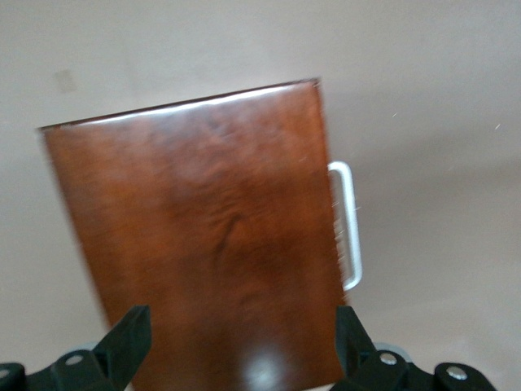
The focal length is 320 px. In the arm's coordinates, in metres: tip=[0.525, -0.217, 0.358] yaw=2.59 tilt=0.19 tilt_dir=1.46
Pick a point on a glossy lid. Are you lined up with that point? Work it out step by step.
Glossy lid: pixel (204, 245)
Where the gripper would land: (239, 222)
Error right in the image ≈ -0.036 m
Error up in the image ≈ -0.022 m
Image right, in the arm's axes = (cos(yaw), sin(yaw)) = (cos(2.59), sin(2.59)) = (-0.852, 0.524)
Image up, in the arm's axes = (-sin(yaw), cos(yaw)) = (-0.524, -0.852)
Move = error right * image right + error up * image up = -0.036 * (-0.852, 0.524) + (-0.022) * (-0.524, -0.852) = (0.042, 0.000) m
New position = tip + move = (0.525, -0.217) + (0.042, 0.000) = (0.567, -0.217) m
Length of the move = sqrt(0.042^2 + 0.000^2) = 0.042 m
Lined up (within 0.02 m)? 0.042 >= 0.02, so no
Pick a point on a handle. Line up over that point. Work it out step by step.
Handle: pixel (349, 229)
Where the gripper would land: (239, 222)
Error right in the image ≈ 0.191 m
Error up in the image ≈ -0.095 m
Image right, in the arm's axes = (cos(yaw), sin(yaw)) = (cos(2.59), sin(2.59)) = (-0.852, 0.524)
Image up, in the arm's axes = (-sin(yaw), cos(yaw)) = (-0.524, -0.852)
Move = error right * image right + error up * image up = 0.191 * (-0.852, 0.524) + (-0.095) * (-0.524, -0.852) = (-0.113, 0.181) m
New position = tip + move = (0.525, -0.217) + (-0.113, 0.181) = (0.412, -0.036) m
Length of the move = sqrt((-0.113)^2 + 0.181^2) = 0.213 m
Lined up before moving (within 0.02 m)? 0.213 >= 0.02, so no
